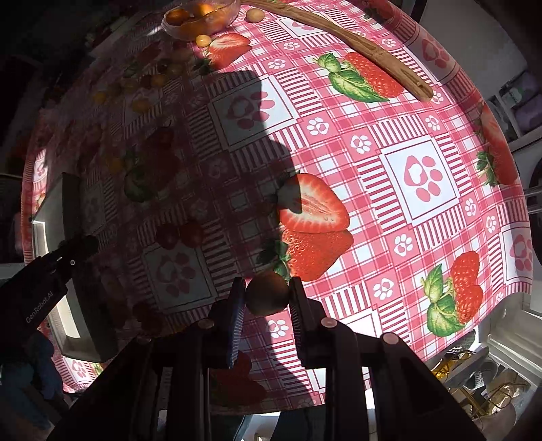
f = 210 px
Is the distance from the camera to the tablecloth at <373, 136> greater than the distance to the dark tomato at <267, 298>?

Yes

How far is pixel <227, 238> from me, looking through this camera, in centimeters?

Pixel <227, 238> sits about 19.5 centimeters away.

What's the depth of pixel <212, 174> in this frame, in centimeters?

Depth: 20.0 centimeters.

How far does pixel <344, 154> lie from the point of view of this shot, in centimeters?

The depth is 17.6 centimeters.

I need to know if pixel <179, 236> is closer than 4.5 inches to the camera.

No

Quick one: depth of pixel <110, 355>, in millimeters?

Close to 199 millimeters.

